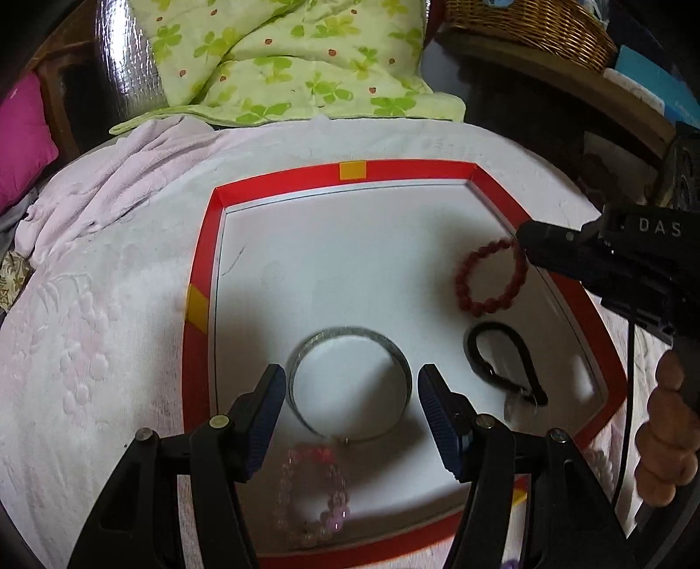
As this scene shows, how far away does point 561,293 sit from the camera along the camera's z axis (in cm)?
17.1

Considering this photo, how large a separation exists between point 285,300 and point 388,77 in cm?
65.0

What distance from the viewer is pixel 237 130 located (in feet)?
1.212

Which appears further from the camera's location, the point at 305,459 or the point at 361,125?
the point at 361,125

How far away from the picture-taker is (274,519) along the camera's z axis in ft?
0.310

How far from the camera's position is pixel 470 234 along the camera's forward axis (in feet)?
0.684

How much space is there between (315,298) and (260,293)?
0.120 ft

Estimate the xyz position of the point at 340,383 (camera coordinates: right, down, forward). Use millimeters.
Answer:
(-5, 44, 136)

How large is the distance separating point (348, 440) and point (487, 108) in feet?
3.679

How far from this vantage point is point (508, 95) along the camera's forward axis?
0.635m

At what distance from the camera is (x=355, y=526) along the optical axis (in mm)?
94

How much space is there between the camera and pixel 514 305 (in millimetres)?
168

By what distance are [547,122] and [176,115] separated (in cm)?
97.8

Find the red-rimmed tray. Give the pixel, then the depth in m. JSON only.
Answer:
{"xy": [199, 280], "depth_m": 0.151}

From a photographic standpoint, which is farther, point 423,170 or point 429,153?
point 429,153

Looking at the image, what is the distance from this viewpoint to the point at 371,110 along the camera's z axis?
42.3 cm

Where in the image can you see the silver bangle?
(350, 388)

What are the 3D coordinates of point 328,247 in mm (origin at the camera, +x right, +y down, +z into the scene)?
(-15, -39, 192)

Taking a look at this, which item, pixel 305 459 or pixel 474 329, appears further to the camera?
pixel 474 329
